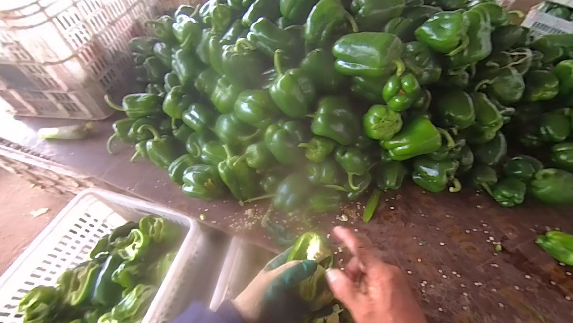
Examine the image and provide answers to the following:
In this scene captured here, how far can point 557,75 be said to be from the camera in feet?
2.002

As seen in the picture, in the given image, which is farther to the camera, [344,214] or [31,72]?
[31,72]

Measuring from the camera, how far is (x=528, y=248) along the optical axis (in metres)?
0.464

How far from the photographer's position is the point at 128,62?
79.0 cm

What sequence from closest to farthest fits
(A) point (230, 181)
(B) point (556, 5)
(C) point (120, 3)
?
(A) point (230, 181) → (C) point (120, 3) → (B) point (556, 5)

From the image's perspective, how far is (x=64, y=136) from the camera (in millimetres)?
659

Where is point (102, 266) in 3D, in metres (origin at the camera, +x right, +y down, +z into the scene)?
(-0.457, 0.261, 0.600)

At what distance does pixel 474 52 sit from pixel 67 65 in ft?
3.027

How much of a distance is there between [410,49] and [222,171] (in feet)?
1.438

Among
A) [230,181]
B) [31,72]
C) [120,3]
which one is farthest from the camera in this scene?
[120,3]

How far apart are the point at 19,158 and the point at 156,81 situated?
17.35 inches

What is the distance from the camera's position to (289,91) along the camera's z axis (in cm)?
42.2

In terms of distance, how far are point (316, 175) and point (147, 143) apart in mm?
405

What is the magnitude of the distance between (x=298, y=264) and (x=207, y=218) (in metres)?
0.275

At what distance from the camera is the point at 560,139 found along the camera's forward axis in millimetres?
567

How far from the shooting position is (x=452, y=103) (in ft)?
1.604

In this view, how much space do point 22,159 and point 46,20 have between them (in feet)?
1.343

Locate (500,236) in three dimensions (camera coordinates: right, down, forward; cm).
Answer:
(41.9, 14.7, 47.3)

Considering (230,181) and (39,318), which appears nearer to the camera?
(230,181)

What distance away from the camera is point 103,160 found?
0.645 m

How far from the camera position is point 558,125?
605 millimetres

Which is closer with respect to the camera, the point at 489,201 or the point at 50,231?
the point at 489,201

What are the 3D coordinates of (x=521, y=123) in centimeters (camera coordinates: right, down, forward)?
(60.7, -9.8, 62.4)
